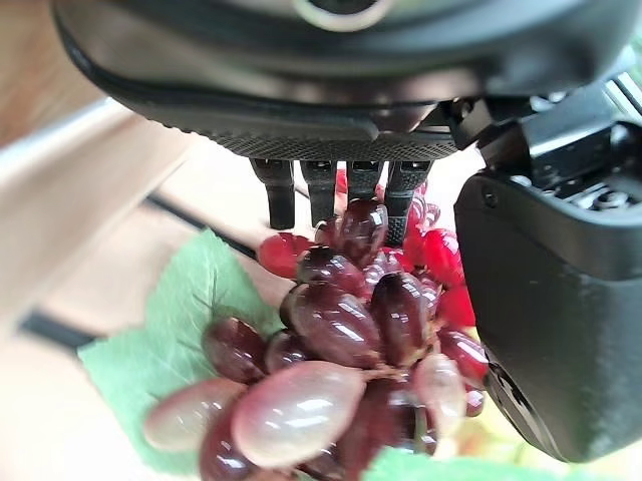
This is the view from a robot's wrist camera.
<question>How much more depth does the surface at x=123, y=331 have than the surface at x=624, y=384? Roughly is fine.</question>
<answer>about 5 centimetres</answer>
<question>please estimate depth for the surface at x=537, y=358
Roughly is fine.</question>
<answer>about 7 centimetres</answer>
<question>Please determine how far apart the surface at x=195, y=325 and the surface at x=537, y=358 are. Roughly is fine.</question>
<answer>about 11 centimetres</answer>
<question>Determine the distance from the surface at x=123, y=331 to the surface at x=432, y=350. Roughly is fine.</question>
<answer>about 11 centimetres</answer>
